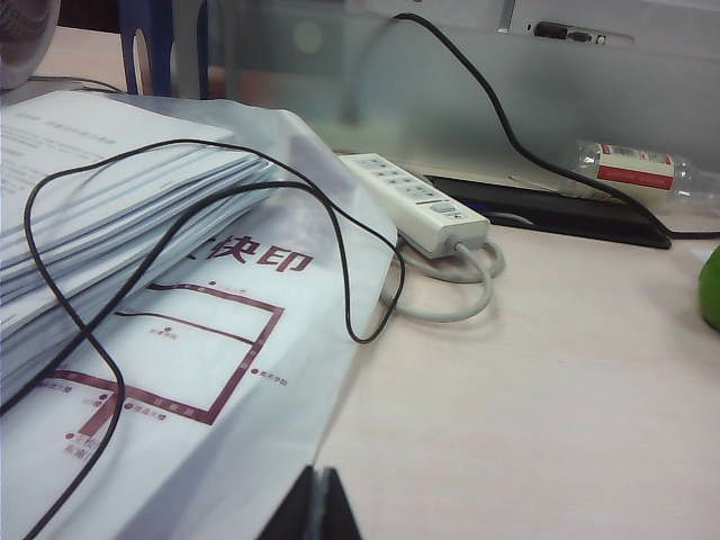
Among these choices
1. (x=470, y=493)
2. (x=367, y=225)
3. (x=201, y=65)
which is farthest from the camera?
(x=201, y=65)

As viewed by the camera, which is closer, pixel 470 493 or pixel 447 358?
pixel 470 493

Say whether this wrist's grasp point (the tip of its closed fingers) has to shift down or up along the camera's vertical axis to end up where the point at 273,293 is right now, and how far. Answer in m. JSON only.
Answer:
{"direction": "up", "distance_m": 0.023}

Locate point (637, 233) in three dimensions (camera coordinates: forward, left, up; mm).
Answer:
(536, -279, 40)

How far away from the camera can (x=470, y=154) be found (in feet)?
2.148

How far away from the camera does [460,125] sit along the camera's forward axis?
2.087ft

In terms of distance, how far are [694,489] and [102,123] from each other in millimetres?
487

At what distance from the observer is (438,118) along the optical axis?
2.082 ft

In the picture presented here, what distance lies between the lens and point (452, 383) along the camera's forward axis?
32.7 centimetres

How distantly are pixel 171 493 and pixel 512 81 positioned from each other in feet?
1.816

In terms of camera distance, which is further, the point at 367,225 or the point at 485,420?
the point at 367,225

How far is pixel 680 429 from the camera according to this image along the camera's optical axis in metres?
0.313

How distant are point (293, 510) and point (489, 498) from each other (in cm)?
20.7

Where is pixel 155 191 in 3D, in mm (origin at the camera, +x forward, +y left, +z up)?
(330, 138, 51)

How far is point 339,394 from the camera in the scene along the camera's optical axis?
30.7 cm

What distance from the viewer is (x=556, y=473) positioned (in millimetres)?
277

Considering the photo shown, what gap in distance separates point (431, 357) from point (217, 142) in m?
0.237

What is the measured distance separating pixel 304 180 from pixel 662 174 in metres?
0.401

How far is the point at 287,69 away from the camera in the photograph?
62.7 centimetres

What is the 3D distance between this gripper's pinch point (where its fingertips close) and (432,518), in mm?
177

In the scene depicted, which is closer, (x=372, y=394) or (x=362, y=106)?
(x=372, y=394)

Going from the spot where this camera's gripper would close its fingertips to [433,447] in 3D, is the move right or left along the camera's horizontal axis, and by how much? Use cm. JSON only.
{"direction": "right", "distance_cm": 4.5}

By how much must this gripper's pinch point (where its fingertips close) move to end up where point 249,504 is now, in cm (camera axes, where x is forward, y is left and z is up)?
(14.3, 4.6, -7.0)

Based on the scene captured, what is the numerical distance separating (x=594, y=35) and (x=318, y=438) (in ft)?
2.206

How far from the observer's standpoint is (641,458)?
0.955 ft

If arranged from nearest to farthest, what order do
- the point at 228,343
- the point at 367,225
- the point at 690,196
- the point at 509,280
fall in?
the point at 228,343 → the point at 367,225 → the point at 509,280 → the point at 690,196

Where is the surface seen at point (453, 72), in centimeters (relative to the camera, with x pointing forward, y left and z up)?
(60.2, -9.9, 23.4)
